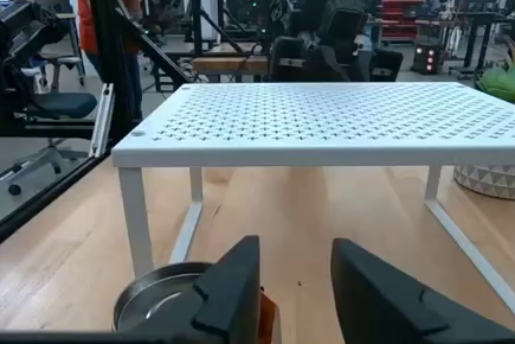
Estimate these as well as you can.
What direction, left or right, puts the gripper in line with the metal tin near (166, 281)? left
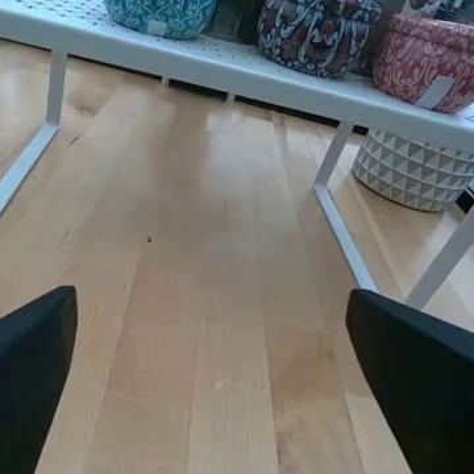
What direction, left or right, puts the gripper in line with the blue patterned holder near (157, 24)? left
